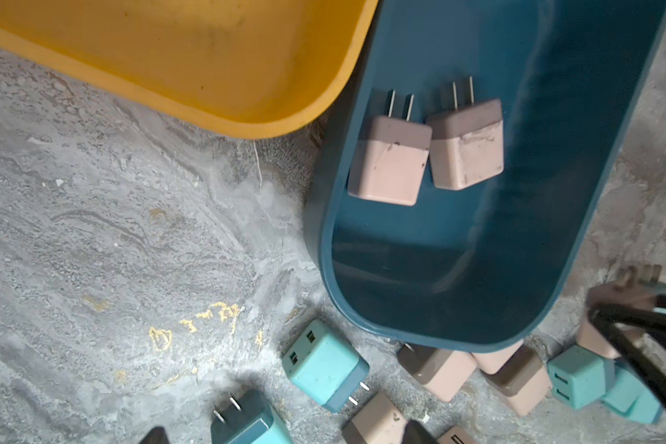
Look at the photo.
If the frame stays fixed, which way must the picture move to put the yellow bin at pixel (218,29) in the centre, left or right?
right
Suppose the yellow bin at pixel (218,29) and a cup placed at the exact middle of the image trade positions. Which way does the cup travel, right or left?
left
